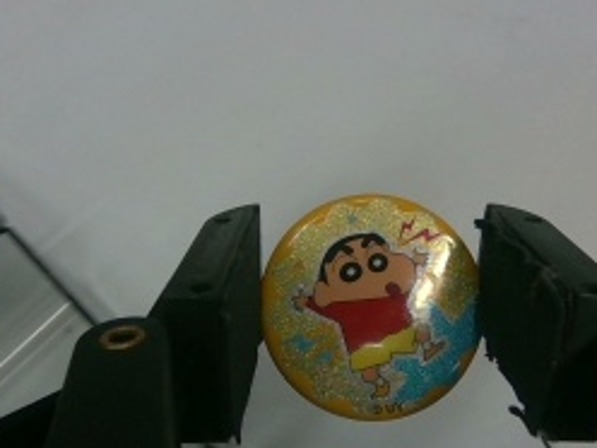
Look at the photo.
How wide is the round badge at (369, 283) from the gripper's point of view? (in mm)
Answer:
It measures about 36 mm.
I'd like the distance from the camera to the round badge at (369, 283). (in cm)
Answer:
I'd estimate 9.0 cm.
